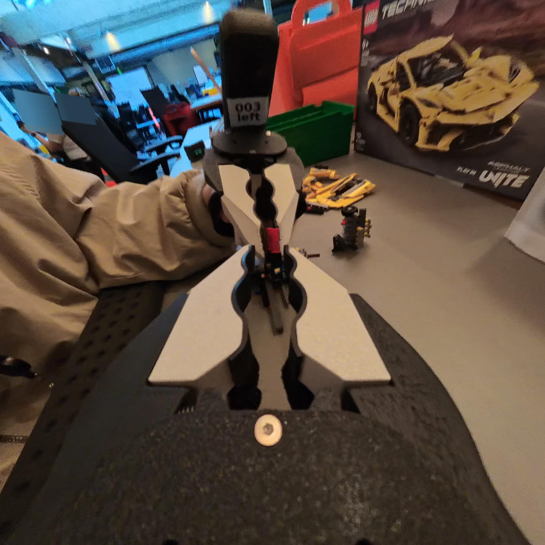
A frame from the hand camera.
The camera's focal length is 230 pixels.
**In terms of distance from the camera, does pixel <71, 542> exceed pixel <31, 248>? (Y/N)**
N

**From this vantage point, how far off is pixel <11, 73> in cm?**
418.7 centimeters

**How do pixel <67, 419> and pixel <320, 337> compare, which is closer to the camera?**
Pixel <320, 337>

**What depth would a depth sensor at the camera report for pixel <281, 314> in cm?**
26.7 centimeters

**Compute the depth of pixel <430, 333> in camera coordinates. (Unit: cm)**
21.3 centimeters

